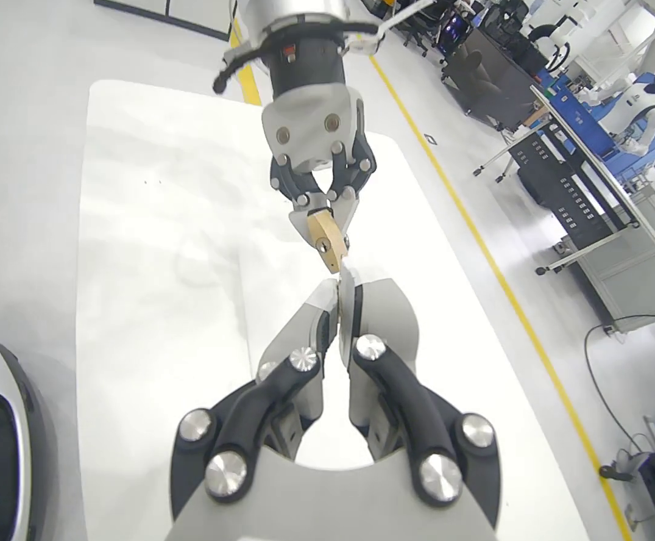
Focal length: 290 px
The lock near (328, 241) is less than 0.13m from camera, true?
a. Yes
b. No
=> b
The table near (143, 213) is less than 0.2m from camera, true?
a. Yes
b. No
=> b
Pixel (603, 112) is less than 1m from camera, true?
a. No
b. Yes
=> a
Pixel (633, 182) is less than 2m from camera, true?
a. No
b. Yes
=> a
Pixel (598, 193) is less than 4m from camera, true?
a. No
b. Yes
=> b
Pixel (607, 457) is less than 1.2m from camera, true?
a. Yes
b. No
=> b
